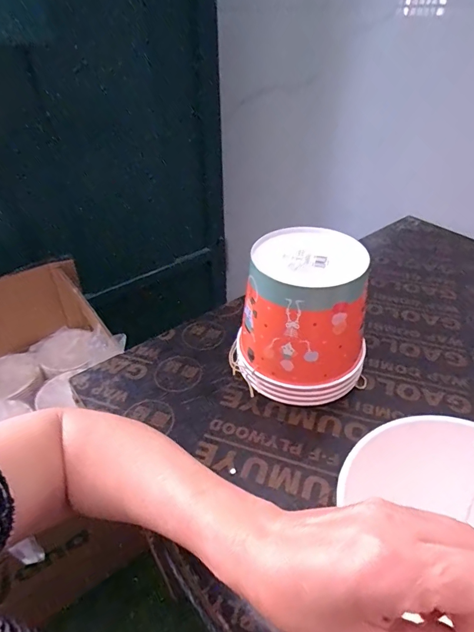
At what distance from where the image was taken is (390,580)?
0.161 m

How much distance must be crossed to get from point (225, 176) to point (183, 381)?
1167mm

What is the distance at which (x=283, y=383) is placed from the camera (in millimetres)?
477

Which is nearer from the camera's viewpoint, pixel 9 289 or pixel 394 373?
pixel 394 373

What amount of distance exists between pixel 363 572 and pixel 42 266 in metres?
1.064

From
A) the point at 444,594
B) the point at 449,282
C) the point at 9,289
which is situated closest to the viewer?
the point at 444,594

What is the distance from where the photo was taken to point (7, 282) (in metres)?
1.013

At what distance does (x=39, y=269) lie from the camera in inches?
40.98

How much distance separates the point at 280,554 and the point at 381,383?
35.8 centimetres

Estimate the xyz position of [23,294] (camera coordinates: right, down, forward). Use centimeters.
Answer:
(-56.8, -5.7, 105.4)

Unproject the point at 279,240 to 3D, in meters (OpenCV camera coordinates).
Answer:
(0.052, -0.094, 0.490)

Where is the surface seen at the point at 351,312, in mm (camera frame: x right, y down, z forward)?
(126, -4, 432)

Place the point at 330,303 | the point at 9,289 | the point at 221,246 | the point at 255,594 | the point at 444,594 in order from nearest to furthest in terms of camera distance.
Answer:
the point at 444,594, the point at 255,594, the point at 330,303, the point at 9,289, the point at 221,246

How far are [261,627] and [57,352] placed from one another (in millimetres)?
958

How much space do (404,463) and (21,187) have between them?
542 millimetres

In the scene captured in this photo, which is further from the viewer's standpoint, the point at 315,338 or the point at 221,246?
the point at 221,246

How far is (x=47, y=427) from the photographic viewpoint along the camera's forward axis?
1.027ft

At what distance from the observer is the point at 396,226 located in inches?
35.24

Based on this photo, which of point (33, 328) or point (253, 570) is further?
point (33, 328)

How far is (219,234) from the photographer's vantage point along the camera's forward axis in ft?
5.148

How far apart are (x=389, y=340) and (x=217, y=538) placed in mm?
439

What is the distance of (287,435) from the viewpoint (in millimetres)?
453

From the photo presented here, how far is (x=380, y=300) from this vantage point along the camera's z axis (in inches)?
26.29
